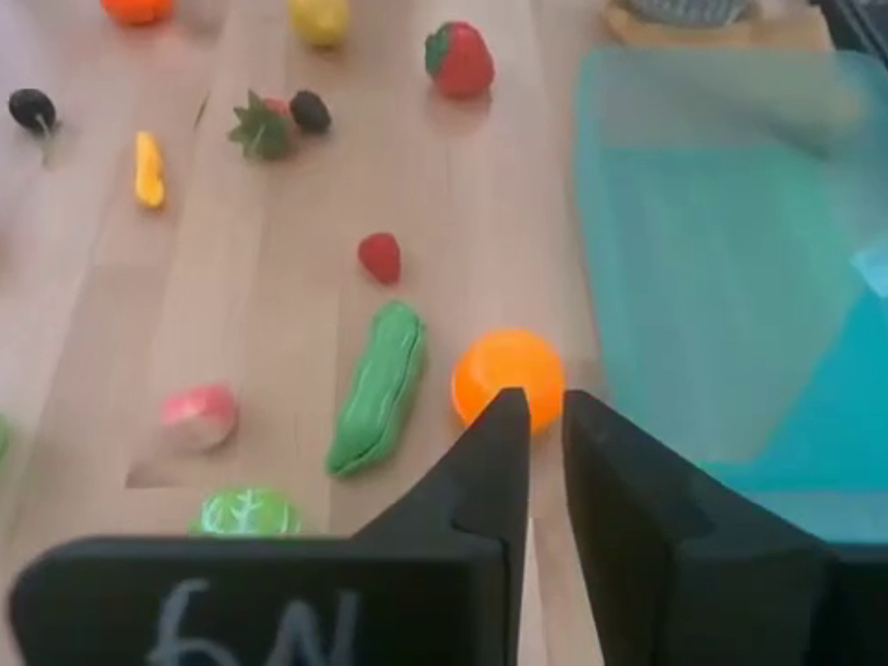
Operator: Shove the round green lettuce-like toy at <245, 511> toward the green pea pod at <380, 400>: does it go right or left in this picture?
Robot: right
Operator: Copying the photo's arrangement of the green pea pod and the pink toy at <198, 415> onto a shelf, which side would the green pea pod occupy, left or right?
Robot: right
Operator: Would the left arm have the shorter reach to the round green lettuce-like toy at <245, 511>, if arms stood at the photo's left and right edges?
Robot: yes
